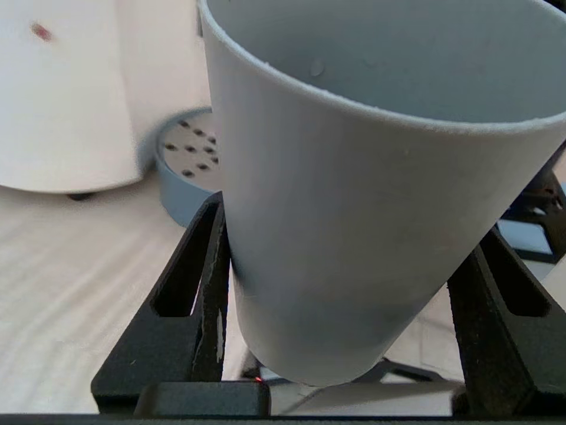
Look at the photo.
Report the point-to-point distance between the surface at (12, 286) and the surface at (365, 85). Answer in cm. 28.2
Need depth of the surface at (303, 202) from the camera. Answer in cm. 7.1
Verify: the surface at (12, 286) has smaller depth from the camera than the surface at (130, 169). Reply YES or NO. YES
How far off is the surface at (7, 116) from whoever took this picture, in cm? 26.8
How far does the camera sit from the surface at (75, 238), in cm? 31.2
How far into the scene is the surface at (11, 399), counting from the camera, in cm? 22.5
Depth estimate for the surface at (365, 85), please. Answer in cm. 12.0
Kindly provide the distance between the surface at (11, 399) and the surface at (130, 169). Answer in cm. 17.9
